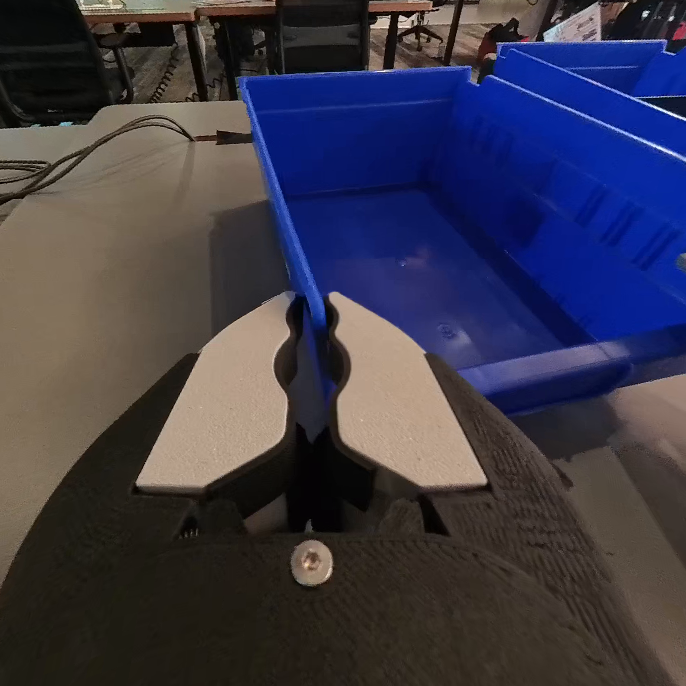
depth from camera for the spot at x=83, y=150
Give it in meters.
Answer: 0.342 m
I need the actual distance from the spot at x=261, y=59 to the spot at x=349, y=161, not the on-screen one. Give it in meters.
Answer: 4.194 m
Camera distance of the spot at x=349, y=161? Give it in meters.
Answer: 0.336 m
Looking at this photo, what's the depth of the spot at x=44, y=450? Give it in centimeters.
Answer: 16.9 cm
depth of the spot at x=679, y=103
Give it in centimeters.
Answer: 34.6 cm
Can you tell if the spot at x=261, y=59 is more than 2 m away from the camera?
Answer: Yes
